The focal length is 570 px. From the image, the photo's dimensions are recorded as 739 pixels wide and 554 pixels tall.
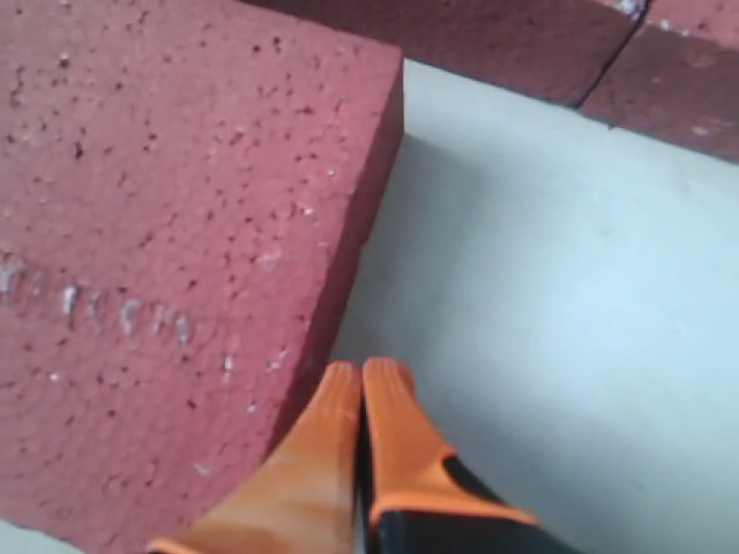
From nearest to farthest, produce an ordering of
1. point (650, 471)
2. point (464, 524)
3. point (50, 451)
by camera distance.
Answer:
point (464, 524) → point (50, 451) → point (650, 471)

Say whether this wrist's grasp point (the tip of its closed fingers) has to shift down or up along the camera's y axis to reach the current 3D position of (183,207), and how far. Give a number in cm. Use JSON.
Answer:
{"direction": "up", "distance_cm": 4.1}

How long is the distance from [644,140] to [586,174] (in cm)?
1.8

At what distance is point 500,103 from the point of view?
0.536ft

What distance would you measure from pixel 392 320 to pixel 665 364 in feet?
0.237

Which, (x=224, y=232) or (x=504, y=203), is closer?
(x=224, y=232)

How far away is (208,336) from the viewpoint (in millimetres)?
117

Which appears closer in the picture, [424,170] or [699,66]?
[699,66]

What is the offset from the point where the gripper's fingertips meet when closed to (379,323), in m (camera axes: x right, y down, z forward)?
(0.004, -0.012, 0.037)

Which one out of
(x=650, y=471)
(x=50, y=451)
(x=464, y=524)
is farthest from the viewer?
(x=650, y=471)

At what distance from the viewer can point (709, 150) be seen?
15.5cm

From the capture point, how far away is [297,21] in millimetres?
125

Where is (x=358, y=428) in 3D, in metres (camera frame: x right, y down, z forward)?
(-0.001, 0.029, 0.095)

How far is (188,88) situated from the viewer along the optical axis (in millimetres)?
125

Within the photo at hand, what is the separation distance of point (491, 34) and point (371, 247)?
0.209ft

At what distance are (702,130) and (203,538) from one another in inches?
5.86

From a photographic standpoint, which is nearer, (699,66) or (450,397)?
(699,66)

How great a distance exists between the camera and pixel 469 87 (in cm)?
16.5

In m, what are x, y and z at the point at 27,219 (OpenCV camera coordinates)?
(-0.073, -0.007, 0.123)

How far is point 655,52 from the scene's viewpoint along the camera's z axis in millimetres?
127

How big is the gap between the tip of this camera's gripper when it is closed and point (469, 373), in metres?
0.044

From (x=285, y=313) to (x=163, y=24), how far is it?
70 millimetres

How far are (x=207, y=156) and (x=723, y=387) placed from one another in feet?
0.461

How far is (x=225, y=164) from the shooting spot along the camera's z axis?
122 millimetres

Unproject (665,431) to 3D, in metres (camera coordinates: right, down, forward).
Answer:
(0.077, 0.046, 0.148)

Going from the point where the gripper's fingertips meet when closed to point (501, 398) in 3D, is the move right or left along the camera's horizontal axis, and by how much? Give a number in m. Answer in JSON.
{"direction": "right", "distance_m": 0.036}

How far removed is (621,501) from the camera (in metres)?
0.147
